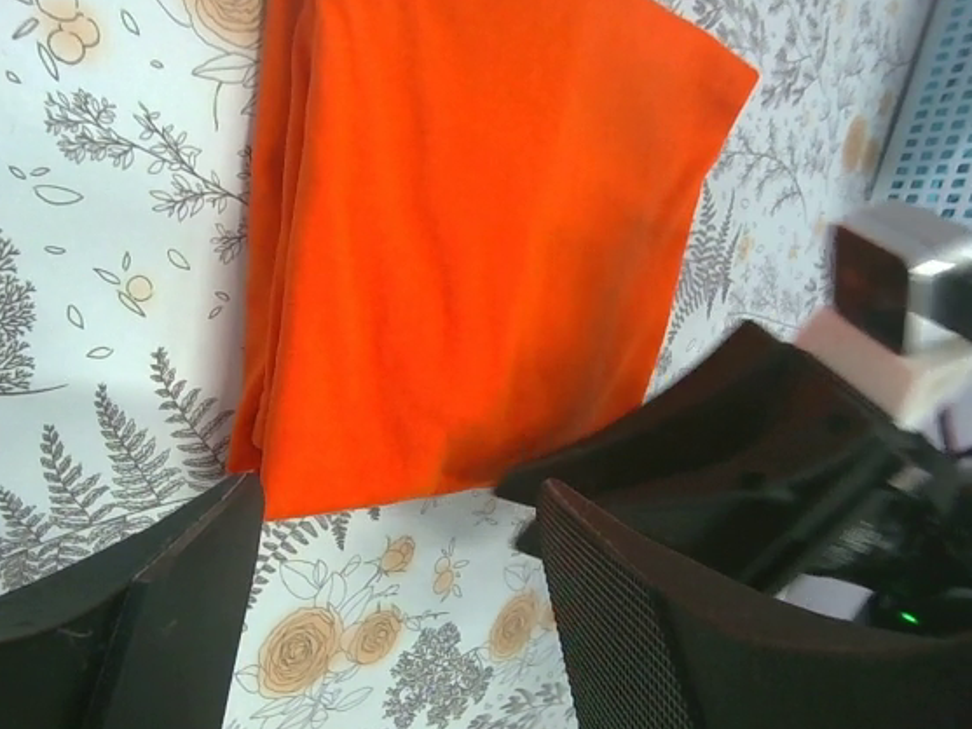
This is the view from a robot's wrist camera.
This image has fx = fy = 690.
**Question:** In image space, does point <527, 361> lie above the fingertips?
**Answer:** Yes.

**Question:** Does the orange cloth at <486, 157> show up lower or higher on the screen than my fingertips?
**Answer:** Higher.

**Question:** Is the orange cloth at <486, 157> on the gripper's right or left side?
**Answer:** Right!

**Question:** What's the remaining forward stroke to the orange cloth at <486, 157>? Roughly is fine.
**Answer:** 13cm forward.

